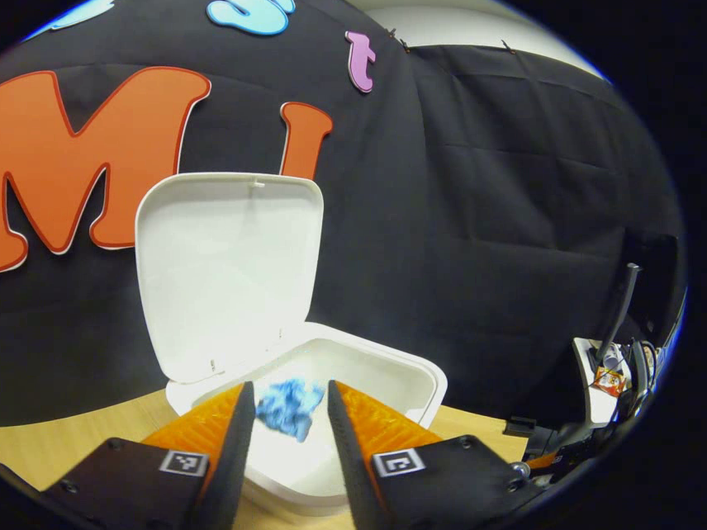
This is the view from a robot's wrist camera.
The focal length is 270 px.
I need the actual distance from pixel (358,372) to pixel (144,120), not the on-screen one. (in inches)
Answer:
Around 18.2 inches
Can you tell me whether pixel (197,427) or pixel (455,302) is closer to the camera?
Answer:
Pixel (197,427)
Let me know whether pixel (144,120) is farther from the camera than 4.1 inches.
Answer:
Yes
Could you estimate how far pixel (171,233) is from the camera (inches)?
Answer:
Around 6.0 inches
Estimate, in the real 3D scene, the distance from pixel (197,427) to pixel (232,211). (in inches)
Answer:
Around 7.2 inches
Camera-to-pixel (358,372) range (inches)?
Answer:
Around 11.4 inches
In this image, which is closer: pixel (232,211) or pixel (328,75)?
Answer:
Pixel (232,211)
